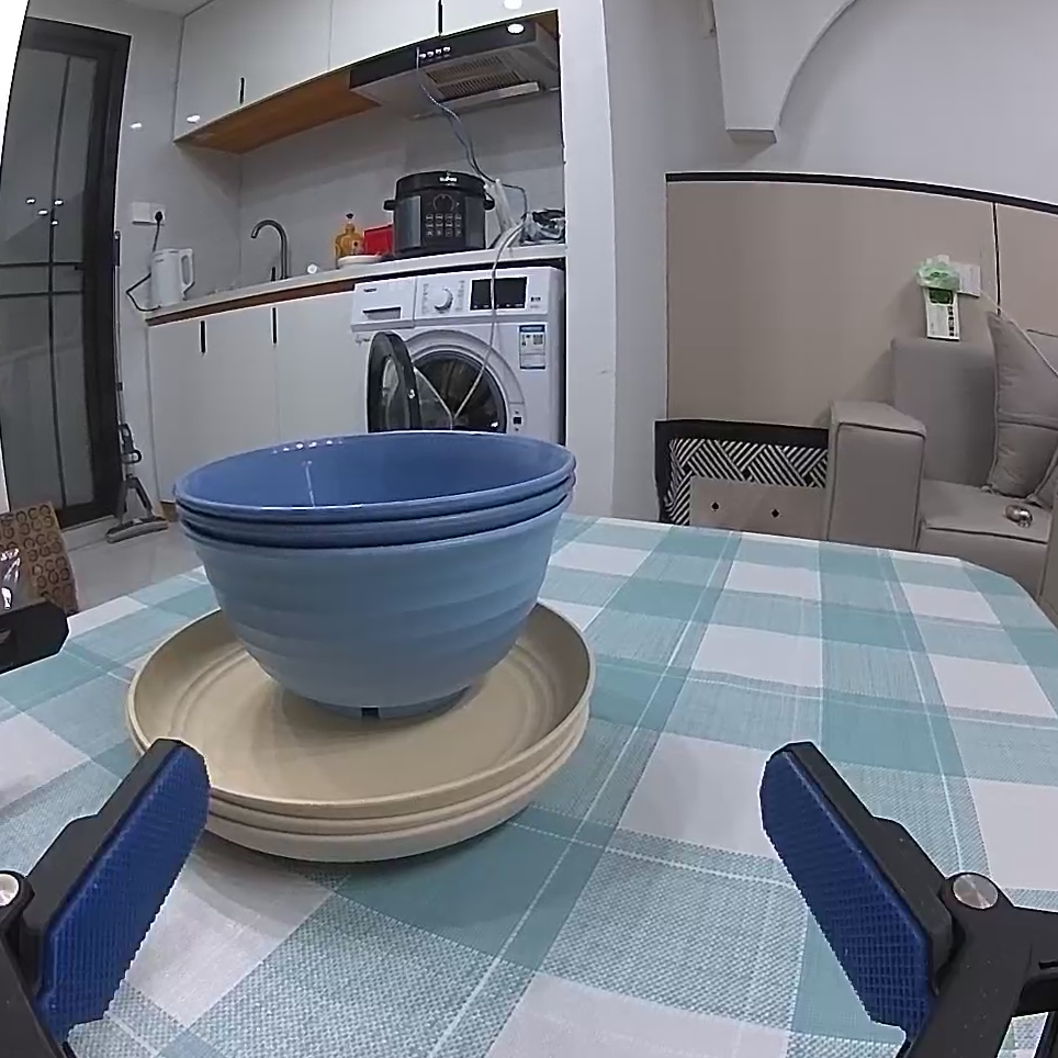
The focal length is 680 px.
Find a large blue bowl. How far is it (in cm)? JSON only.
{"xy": [389, 631], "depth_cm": 22.8}
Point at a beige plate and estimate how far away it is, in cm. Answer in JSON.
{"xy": [279, 754], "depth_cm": 25.4}
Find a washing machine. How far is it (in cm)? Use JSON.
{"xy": [486, 338], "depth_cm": 162.0}
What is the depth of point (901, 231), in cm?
150.3
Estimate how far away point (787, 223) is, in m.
1.673
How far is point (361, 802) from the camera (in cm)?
18.9
